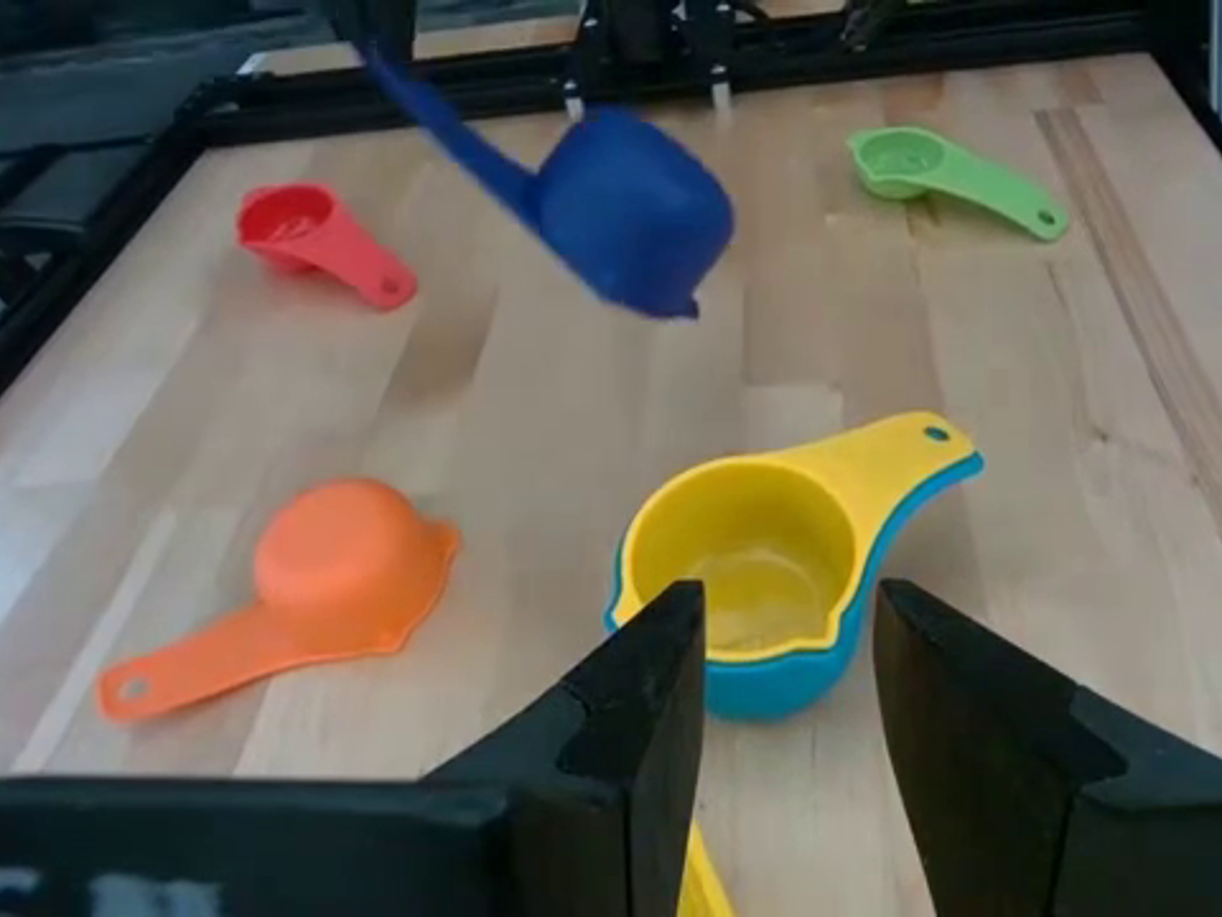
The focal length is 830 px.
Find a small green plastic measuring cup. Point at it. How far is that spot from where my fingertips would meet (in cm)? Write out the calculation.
Where the fingertips would meet: pixel (786, 612), depth ≈ 11.0 cm
Small green plastic measuring cup: pixel (910, 161), depth ≈ 48.2 cm
Forward = object depth - fingertip depth = 48.2 - 11.0 = 37.2 cm
Right of the fingertips ≈ 10.8 cm
Down from the fingertips ≈ -19.9 cm
Straight-line distance = √(forward² + right² + down²) = √(37.2² + 10.8² + (-19.9)²) = 43.5 cm
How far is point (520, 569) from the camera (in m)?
0.349
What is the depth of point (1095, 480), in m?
0.343
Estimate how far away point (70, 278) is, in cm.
52.8
